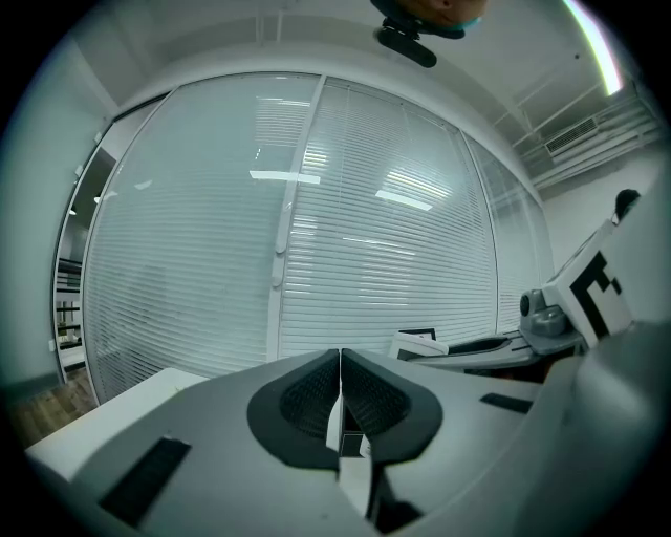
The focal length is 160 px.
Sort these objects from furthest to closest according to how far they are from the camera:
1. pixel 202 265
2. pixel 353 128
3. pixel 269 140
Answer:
1. pixel 353 128
2. pixel 269 140
3. pixel 202 265

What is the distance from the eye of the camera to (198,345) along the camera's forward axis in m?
0.392

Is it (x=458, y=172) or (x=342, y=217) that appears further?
(x=458, y=172)

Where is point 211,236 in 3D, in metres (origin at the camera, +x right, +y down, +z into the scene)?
(-0.417, -0.105, 0.440)

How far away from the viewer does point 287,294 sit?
48.0 cm

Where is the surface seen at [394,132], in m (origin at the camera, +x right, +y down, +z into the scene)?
(0.308, -0.725, 0.667)

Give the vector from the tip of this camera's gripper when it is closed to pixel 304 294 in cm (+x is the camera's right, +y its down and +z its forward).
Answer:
(-11.1, 2.9, 38.1)

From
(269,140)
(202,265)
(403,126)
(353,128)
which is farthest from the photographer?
(403,126)

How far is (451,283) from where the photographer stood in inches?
24.28

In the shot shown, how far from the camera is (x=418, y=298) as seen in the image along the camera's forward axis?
0.572m

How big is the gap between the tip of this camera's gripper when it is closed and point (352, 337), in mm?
437

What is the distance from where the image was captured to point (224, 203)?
459mm

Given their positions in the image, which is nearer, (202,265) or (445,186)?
(202,265)

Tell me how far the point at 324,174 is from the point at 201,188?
1.541 feet

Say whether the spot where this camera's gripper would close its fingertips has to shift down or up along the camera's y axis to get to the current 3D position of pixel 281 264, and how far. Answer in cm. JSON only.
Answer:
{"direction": "up", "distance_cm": 6.3}

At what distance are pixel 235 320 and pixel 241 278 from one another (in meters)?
0.133

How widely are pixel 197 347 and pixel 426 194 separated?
3.595 ft

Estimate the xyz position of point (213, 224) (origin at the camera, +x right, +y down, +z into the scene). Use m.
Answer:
(-0.416, -0.145, 0.445)

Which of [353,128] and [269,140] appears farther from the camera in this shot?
[353,128]

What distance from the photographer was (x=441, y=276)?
608 mm

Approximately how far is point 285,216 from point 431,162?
821 mm

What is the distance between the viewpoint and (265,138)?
0.514 meters

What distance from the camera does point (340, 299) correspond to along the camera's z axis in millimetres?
512

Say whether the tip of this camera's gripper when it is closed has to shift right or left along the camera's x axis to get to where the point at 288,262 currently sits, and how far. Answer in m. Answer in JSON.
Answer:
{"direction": "left", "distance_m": 0.161}

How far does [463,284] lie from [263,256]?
85.6 centimetres

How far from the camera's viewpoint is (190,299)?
0.404 metres

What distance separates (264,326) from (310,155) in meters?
0.646
